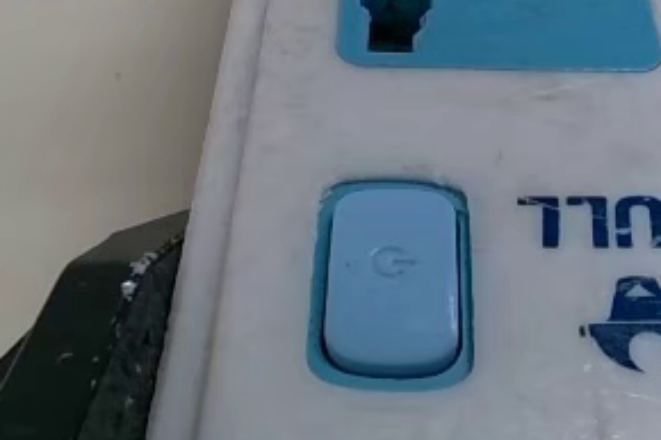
Would a finger opening of 25 millimetres be wide enough for the blue switch? True or false?
Answer:
True.
Horizontally speaking, does the white charger need to move left or right to be in the middle of the image?
Answer:
left
